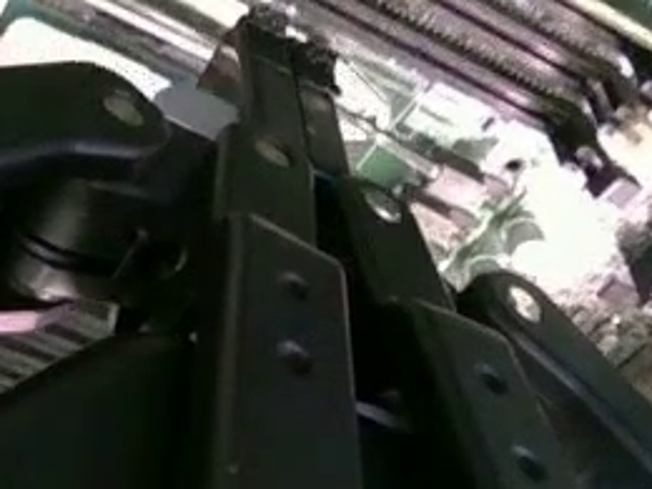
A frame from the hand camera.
Q: Find the real distance, not the image one, between the surface at (46, 485) and the surface at (11, 99).
A: approximately 4.5 cm
Q: the depth at the surface at (141, 78)?
A: approximately 16.9 cm
Q: For the surface at (11, 99) and the surface at (121, 480), whose distance to the camera is larger?
A: the surface at (11, 99)
Q: Which sits closer to the camera, the surface at (121, 362) or the surface at (267, 16), in this frame?
A: the surface at (121, 362)
Q: what is distance of the surface at (277, 312) to the camera
A: approximately 8.7 cm
Q: Roughly how far is the surface at (277, 312) from the surface at (267, 16) in the actual scene?
A: approximately 9.5 cm
